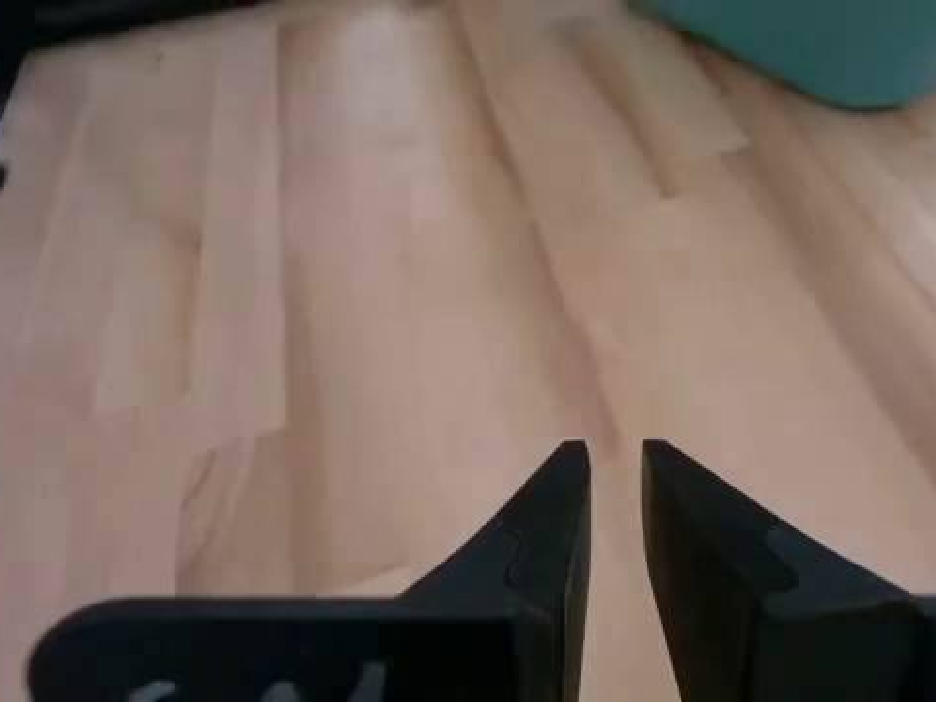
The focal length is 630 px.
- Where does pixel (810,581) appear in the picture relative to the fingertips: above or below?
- Pixel (810,581) appears below the fingertips in the picture.
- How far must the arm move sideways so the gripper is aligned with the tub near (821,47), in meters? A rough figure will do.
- Roughly 0.13 m right.
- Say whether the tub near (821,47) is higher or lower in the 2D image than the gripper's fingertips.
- The tub near (821,47) is higher in the 2D image.
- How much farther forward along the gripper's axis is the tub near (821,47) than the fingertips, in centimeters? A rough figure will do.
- 29 cm.
